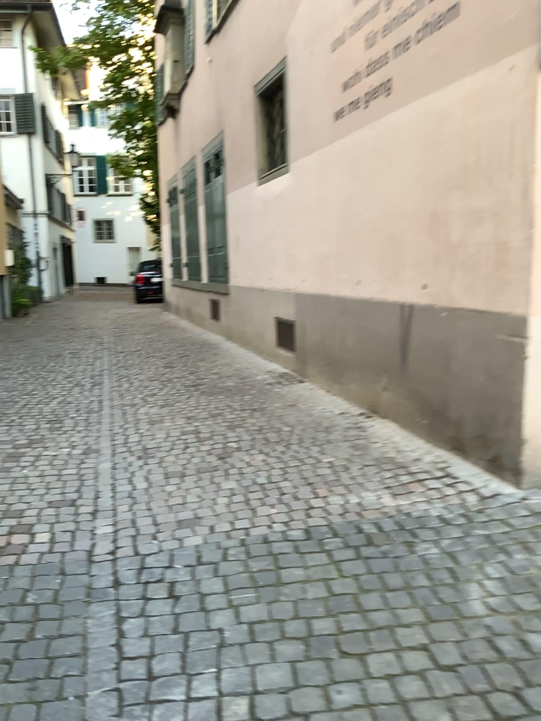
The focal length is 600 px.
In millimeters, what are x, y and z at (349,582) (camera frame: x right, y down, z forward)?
(313, 902, 2340)

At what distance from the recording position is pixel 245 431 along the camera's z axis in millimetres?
4402

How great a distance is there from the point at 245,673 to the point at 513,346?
2114 millimetres

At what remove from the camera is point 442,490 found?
3.14m

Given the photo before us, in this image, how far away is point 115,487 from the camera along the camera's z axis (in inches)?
134

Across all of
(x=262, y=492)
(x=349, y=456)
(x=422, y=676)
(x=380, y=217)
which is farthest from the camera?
(x=380, y=217)

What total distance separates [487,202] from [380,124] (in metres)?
1.38

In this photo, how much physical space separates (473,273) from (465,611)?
1.93 metres

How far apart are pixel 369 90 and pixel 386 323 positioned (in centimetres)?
173

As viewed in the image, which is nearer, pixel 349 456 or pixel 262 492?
pixel 262 492

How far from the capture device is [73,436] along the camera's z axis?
434 cm

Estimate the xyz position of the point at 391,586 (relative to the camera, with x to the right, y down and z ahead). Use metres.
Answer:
(0.47, 0.90, 2.30)

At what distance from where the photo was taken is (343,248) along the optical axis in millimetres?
4938

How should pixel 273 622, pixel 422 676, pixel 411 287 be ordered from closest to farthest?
pixel 422 676, pixel 273 622, pixel 411 287

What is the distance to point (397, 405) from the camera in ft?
14.0

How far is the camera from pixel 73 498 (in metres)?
3.24

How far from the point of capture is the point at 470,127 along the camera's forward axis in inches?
131

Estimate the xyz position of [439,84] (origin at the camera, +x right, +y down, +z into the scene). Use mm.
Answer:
(1023, -1612, 3594)

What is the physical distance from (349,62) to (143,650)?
4.35m

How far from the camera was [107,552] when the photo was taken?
2664 mm

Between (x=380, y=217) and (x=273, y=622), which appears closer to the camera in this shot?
(x=273, y=622)

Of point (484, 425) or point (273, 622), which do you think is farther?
point (484, 425)

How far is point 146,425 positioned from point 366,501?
6.94 feet
